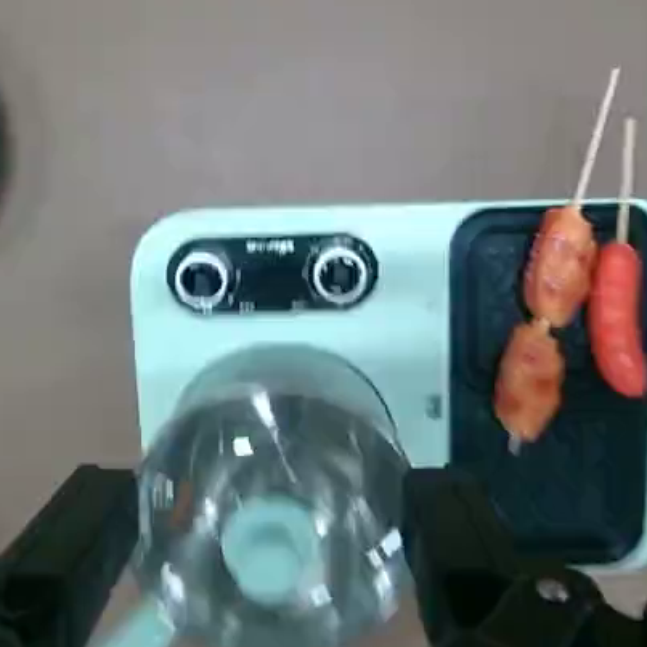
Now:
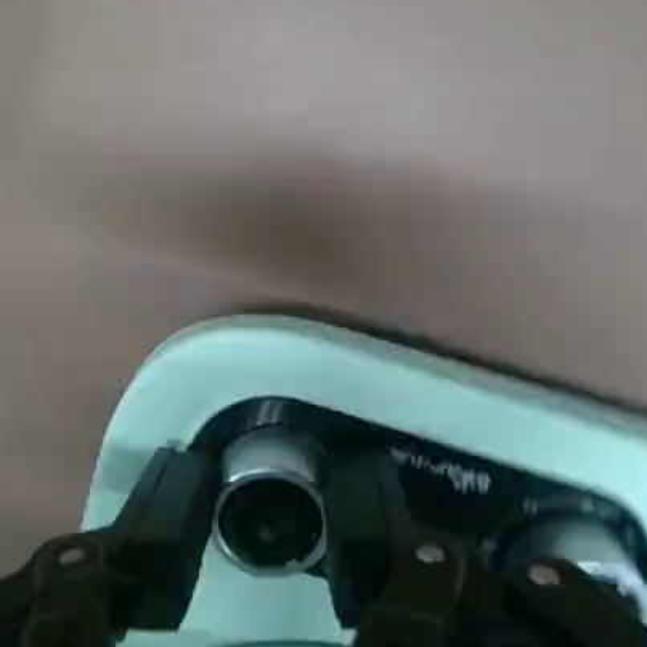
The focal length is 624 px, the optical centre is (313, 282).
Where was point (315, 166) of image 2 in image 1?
[191, 149]
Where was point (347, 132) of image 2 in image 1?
[199, 130]
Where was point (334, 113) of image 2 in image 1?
[191, 123]
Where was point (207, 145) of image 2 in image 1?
[141, 156]
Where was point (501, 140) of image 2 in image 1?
[267, 110]
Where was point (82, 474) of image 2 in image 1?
[133, 336]
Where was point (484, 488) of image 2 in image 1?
[291, 248]
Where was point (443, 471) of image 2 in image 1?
[272, 246]
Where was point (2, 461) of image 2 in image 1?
[93, 343]
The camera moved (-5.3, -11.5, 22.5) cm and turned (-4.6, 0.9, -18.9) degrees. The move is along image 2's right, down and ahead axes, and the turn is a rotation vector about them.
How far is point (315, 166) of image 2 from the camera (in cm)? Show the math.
Same point in image 1: (191, 149)
Lens distortion: small
Corrected for the turn = (191, 149) rotated by (4.6, -0.9, 18.9) degrees = (237, 61)
Disparity in y = 61 - 166 = -105 px
Pixels from centre = 61 - 282 = -221 px
Depth = (focal length * move down - pixels from centre * move ahead) / disparity = (624 * (-11.5) - (-221) * 22.5) / (-105) = (-7176 - (-4972.5)) / (-105) = -2203.5 / (-105) = 21.0 cm
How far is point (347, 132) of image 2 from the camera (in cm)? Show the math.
Same point in image 1: (199, 130)
Lens distortion: small
Corrected for the turn = (199, 130) rotated by (4.6, -0.9, 18.9) degrees = (251, 45)
Disparity in x = 251 - 347 = -96 px
Pixels from centre = 251 - 313 = -62 px
Depth = (focal length * move right - pixels from centre * move ahead) / disparity = (624 * (-5.3) - (-62) * 22.5) / (-96) = (-3307.2 - (-1395)) / (-96) = -1912.2 / (-96) = 19.9 cm
